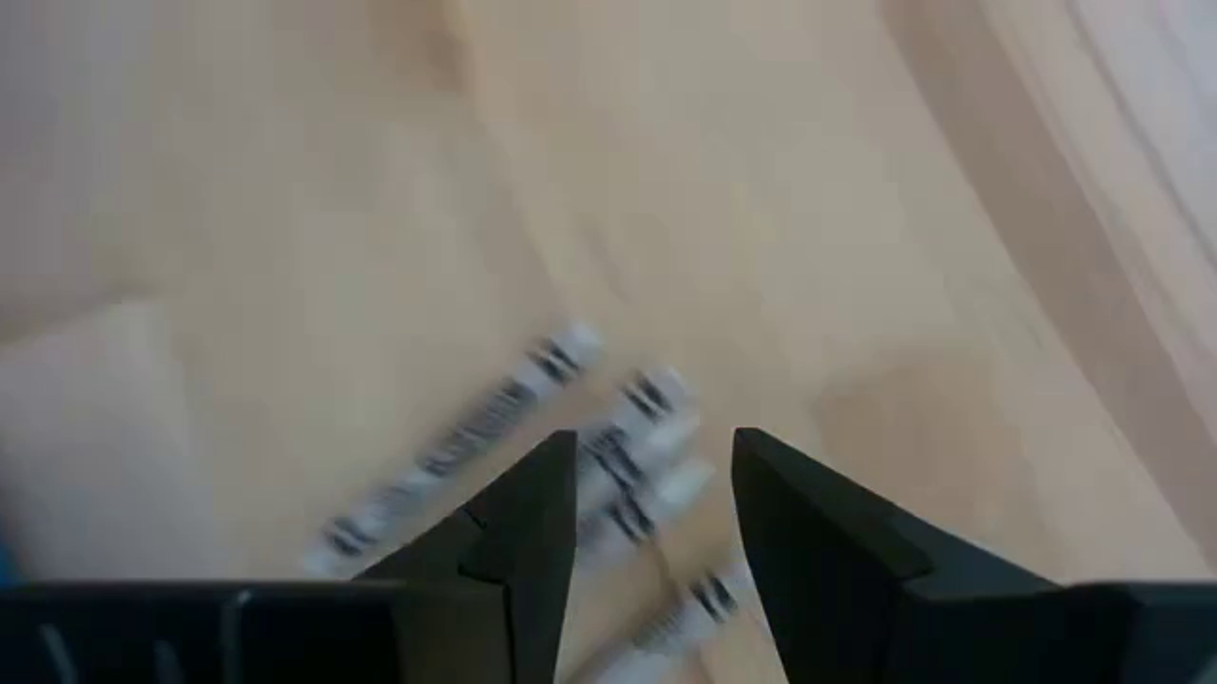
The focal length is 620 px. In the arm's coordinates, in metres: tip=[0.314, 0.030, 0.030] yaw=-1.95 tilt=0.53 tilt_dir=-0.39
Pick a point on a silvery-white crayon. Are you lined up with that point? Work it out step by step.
Silvery-white crayon: pixel (643, 510)
Spot straight below the gripper: (651, 451)
Gap right in the picture ≈ -0.002 m
Gap up in the picture ≈ -0.014 m
Picture right, in the arm's axes = (cos(yaw), sin(yaw)) = (cos(-1.95), sin(-1.95)) = (-0.370, -0.929)
Picture up, in the arm's axes = (-sin(yaw), cos(yaw)) = (0.929, -0.370)
Move = gap right × picture right + gap up × picture up = -0.002 × (-0.370, -0.929) + (-0.014) × (0.929, -0.370) = (-0.012, 0.007) m
Target = tip + move = (0.314, 0.030) + (-0.012, 0.007) = (0.302, 0.037) m
Distance to move = √((-0.012)² + 0.007²) = 0.014 m
Lined up (within 0.02 m)? 0.014 < 0.02, so yes
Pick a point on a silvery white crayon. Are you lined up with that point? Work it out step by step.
Silvery white crayon: pixel (563, 352)
Spot straight below the gripper: (651, 451)
Gap right in the picture ≈ -0.021 m
Gap up in the picture ≈ 0.024 m
Picture right, in the arm's axes = (cos(yaw), sin(yaw)) = (cos(-1.95), sin(-1.95)) = (-0.370, -0.929)
Picture up, in the arm's axes = (-sin(yaw), cos(yaw)) = (0.929, -0.370)
Move = gap right × picture right + gap up × picture up = -0.021 × (-0.370, -0.929) + 0.024 × (0.929, -0.370) = (0.030, 0.011) m
Target = tip + move = (0.314, 0.030) + (0.030, 0.011) = (0.344, 0.041) m
Distance to move = √(0.030² + 0.011²) = 0.032 m
Lined up (within 0.02 m)? 0.032 ≥ 0.02, so no
